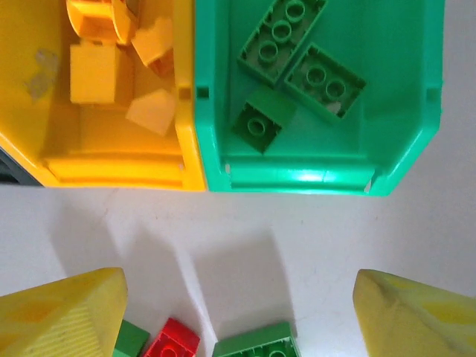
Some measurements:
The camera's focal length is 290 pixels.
### If the gripper moved straight forward, would it pass the yellow brick located at (101, 67) at a distance of at most 5cm? Reply YES or NO.
NO

### In the frame, which way do you look from the green lego located at (266, 53) to find the green brick located at (271, 341): down or up?
down

### Getting the yellow brick located at (101, 67) to the green lego located at (266, 53) means moving it which way on screen, right or left?
right

